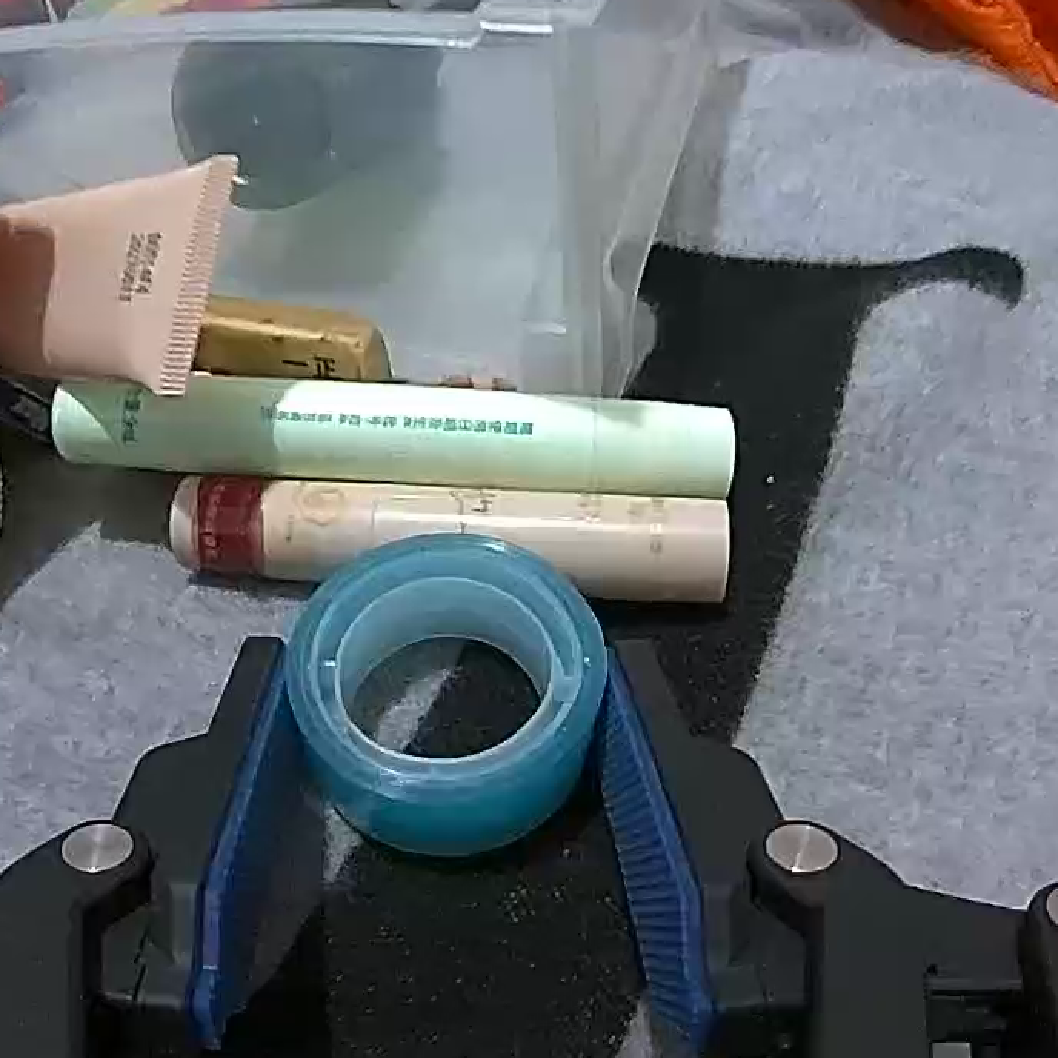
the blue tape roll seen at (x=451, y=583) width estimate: 0.038 meters
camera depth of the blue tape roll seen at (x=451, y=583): 0.124 meters
